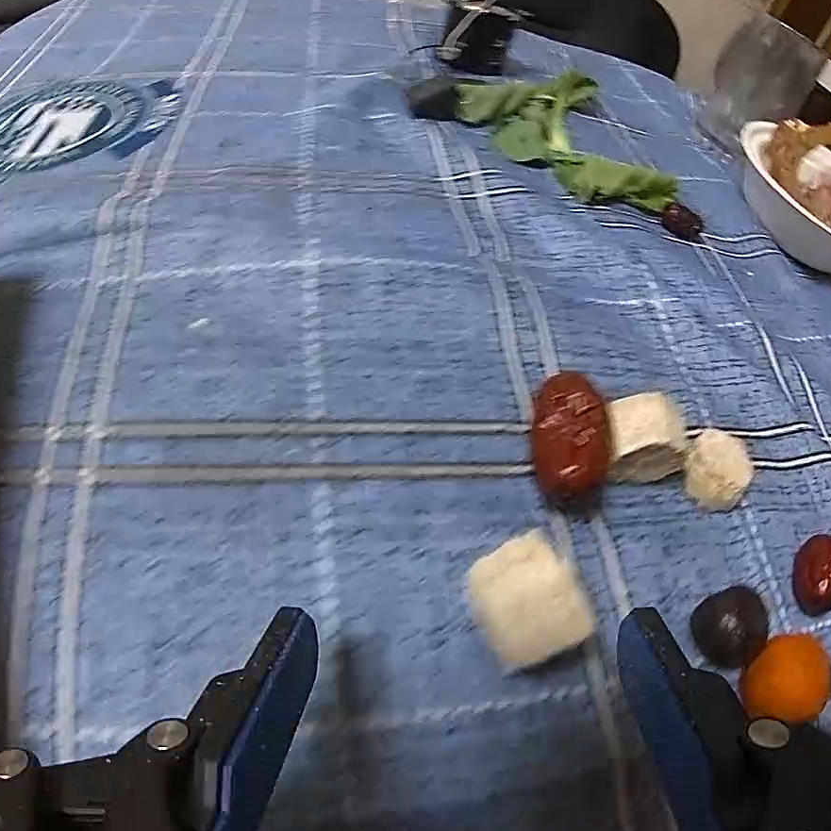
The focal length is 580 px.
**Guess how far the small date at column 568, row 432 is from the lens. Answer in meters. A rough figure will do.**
0.17m.

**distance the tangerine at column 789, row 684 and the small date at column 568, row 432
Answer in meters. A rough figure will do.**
0.10m.

